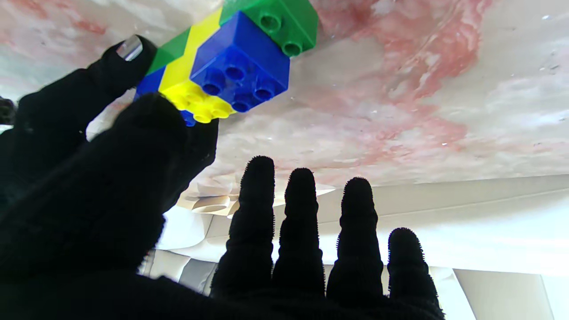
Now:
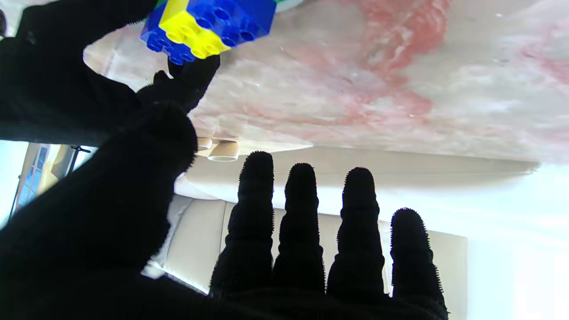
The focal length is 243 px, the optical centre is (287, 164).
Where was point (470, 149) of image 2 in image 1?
[516, 169]
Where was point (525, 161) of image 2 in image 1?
out of view
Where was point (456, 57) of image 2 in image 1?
[494, 73]
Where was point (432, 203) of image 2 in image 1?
[488, 237]
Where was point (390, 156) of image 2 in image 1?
[423, 189]
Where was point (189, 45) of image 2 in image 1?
[191, 111]
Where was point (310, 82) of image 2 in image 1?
[325, 127]
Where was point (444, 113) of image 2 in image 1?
[482, 135]
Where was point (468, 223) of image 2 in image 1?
[540, 256]
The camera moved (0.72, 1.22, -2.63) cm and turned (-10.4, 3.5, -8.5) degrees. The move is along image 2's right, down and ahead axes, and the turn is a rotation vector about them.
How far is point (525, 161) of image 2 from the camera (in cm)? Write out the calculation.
Same point in image 1: out of view, so can't triangulate
Depth by eye ≈ 33.1 cm
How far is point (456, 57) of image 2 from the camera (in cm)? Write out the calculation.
Same point in image 1: (494, 73)
Lens distortion: small
Without the rotation = (494, 73) rotated by (10.4, -3.5, 8.5) degrees = (498, 58)
Shift in x = 498 - 456 = 42 px
Pixels from centre = 498 - 287 = 211 px
Depth = (focal length × move right - pixels from centre × move ahead) / shift = (243 × 0.72 - 211 × (-2.63)) / 42 = (174.96 - (-554.93)) / 42 = 729.89 / 42 = 17.4 cm
